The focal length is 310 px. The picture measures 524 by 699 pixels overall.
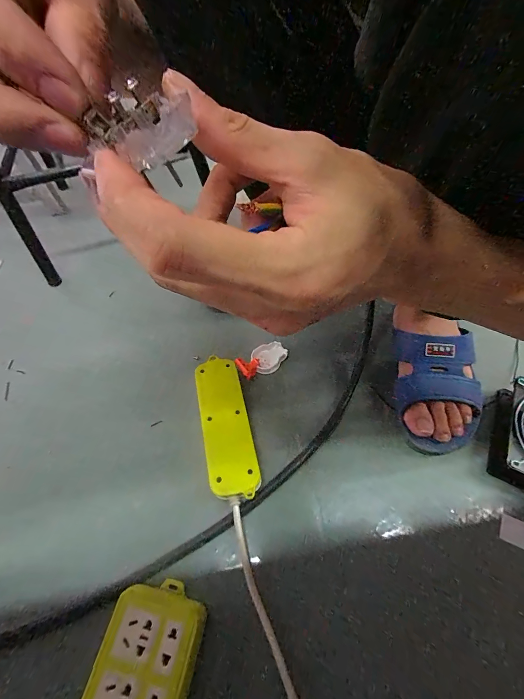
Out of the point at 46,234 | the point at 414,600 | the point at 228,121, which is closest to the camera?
the point at 228,121

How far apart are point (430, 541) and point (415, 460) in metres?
0.081

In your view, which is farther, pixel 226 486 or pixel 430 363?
pixel 430 363

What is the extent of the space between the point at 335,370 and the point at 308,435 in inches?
3.86

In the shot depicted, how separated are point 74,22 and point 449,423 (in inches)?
16.61

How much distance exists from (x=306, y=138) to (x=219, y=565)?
0.369 metres

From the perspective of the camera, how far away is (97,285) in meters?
0.558

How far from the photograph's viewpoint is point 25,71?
8.9cm

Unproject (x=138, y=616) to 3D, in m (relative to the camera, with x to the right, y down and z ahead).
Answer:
(-0.111, 0.241, 0.280)

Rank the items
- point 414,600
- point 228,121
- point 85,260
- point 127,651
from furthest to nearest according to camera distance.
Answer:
1. point 85,260
2. point 414,600
3. point 127,651
4. point 228,121

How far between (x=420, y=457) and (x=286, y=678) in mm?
248

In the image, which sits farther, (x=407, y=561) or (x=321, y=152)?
(x=407, y=561)

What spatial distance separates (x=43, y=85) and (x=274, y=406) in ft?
1.202

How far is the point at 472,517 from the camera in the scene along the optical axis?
1.077 ft

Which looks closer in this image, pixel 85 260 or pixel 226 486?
pixel 226 486

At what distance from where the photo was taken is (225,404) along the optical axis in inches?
15.15

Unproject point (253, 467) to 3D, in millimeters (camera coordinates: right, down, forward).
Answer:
(-9, 130, 341)

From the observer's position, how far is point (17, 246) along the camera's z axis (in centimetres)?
61.1

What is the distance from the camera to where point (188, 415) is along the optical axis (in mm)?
535

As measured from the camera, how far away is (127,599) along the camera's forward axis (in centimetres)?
28.8

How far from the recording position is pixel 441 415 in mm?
360

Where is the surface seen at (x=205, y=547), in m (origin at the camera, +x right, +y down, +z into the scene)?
(-0.060, 0.209, 0.326)

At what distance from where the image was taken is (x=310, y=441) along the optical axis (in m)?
0.382
